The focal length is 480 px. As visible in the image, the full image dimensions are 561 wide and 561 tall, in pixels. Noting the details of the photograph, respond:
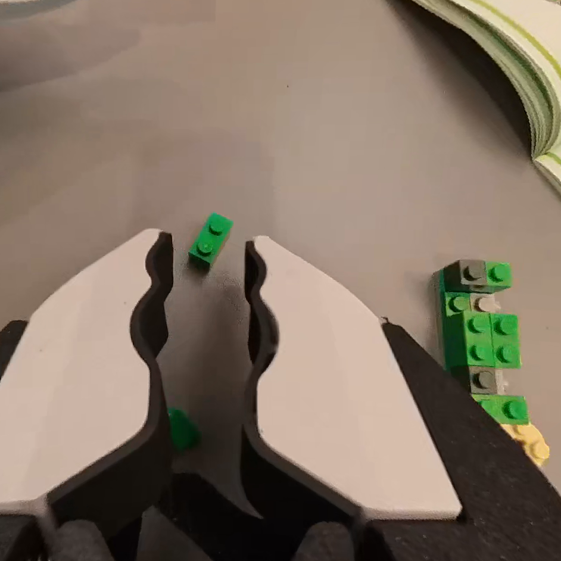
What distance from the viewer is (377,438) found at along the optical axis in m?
0.07

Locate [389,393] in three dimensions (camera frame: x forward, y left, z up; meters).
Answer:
(0.083, -0.017, -0.019)

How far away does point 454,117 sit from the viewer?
0.19 meters

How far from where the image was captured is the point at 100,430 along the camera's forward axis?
6.9cm

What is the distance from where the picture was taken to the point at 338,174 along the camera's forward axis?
17.6 centimetres

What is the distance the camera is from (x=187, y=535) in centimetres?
13.9

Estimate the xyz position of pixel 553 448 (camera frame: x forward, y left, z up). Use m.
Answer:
(0.165, -0.083, -0.052)

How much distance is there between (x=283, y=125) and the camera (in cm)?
17.7

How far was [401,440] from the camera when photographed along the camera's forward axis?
7.5 centimetres

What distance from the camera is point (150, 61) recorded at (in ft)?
0.57

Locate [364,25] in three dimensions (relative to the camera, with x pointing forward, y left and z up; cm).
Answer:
(19.3, -3.1, 10.0)

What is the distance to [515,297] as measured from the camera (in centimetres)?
17.6
